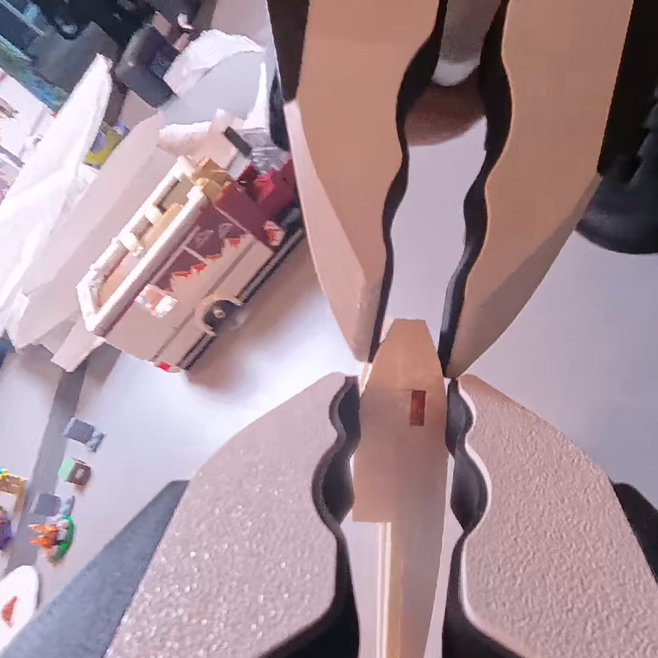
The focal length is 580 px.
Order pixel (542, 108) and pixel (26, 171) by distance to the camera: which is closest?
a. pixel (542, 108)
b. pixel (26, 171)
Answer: a
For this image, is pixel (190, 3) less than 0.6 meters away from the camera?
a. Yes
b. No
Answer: b
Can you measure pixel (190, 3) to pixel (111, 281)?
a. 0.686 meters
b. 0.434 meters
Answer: a
